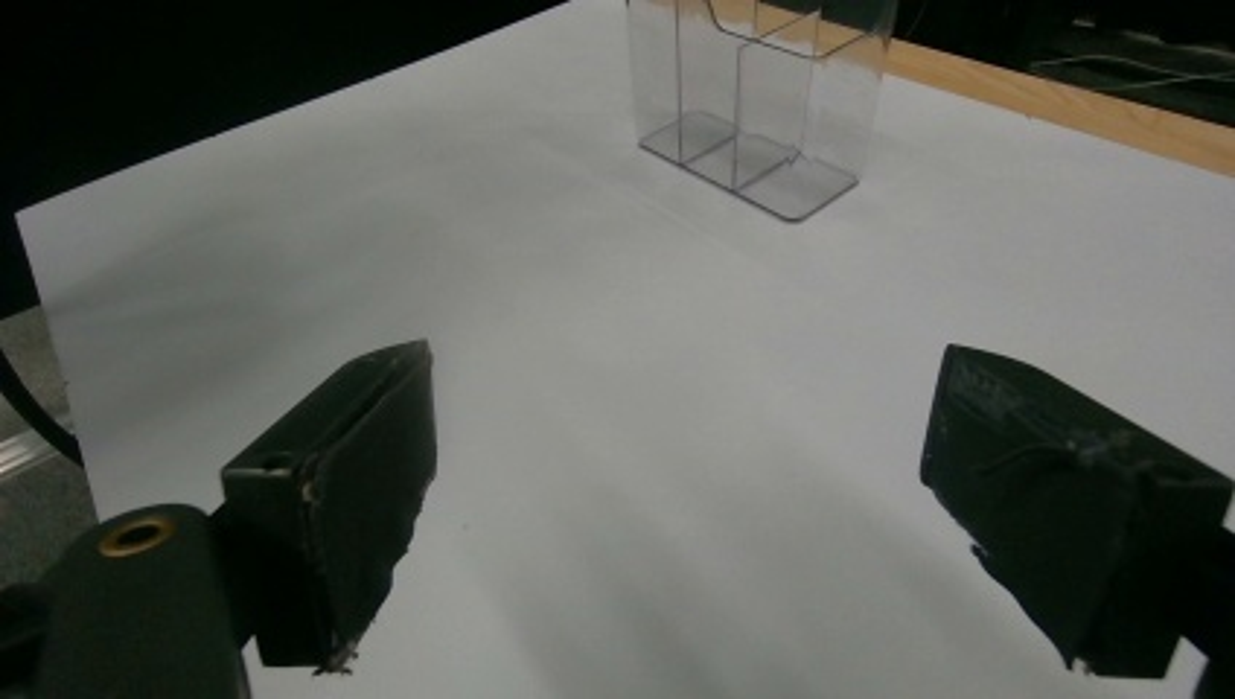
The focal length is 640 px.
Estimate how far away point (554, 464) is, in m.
0.241
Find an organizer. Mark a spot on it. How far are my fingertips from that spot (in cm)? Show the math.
Where the fingertips would meet: pixel (666, 386), depth: about 11.2 cm
Organizer: pixel (755, 74), depth: about 28.9 cm
Ahead = object depth - fingertip depth = 28.9 - 11.2 = 17.7 cm
Right of the fingertips: about 5.5 cm
Down from the fingertips: about -13.3 cm
Straight-line distance = sqrt(ahead^2 + right^2 + down^2) = sqrt(17.7^2 + 5.5^2 + (-13.3)^2) = 22.8 cm
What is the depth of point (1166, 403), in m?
0.233
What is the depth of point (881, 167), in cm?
35.4
